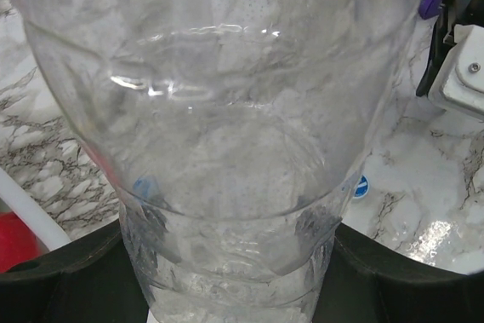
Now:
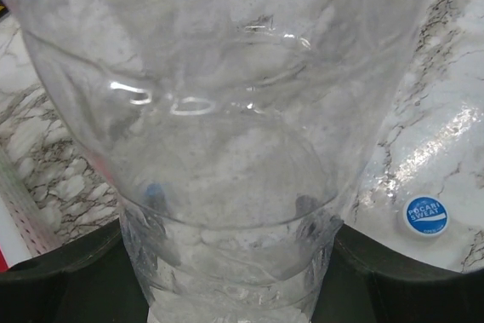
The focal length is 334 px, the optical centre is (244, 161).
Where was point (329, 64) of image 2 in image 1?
[275, 77]
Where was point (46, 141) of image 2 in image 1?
[12, 146]
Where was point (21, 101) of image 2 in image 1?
out of view
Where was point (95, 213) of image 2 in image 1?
[78, 209]
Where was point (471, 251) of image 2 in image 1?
[383, 207]
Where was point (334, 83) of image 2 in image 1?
[280, 92]
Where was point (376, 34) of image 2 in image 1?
[308, 55]
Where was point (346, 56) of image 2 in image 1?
[287, 71]
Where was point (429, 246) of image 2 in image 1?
[357, 207]
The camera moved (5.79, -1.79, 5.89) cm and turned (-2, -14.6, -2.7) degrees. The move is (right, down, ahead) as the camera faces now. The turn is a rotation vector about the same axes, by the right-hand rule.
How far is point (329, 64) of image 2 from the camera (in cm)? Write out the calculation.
Match in image 1: (275, 77)
Lens distortion: small
With the camera's turn undone = (275, 77) rotated by (2, 14.6, 2.7) degrees = (370, 63)
Shift in x = 370 − 329 = 41 px
Pixels from centre = 370 − 244 = 126 px
Depth = (focal length × move right − pixels from centre × move ahead) / shift = (334 × 5.79 − 126 × 5.89) / 41 = (1933.86 − 742.14) / 41 = 1191.72 / 41 = 29.1 cm
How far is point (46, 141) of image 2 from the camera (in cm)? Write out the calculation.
Match in image 1: (12, 146)
Lens distortion: small
With the camera's turn undone = (12, 146) rotated by (2, 14.6, 2.7) degrees = (122, 129)
Shift in x = 122 − 46 = 76 px
Pixels from centre = 122 − 244 = -122 px
Depth = (focal length × move right − pixels from centre × move ahead) / shift = (334 × 5.79 − (-122) × 5.89) / 76 = (1933.86 − (-718.58)) / 76 = 2652.44 / 76 = 34.9 cm
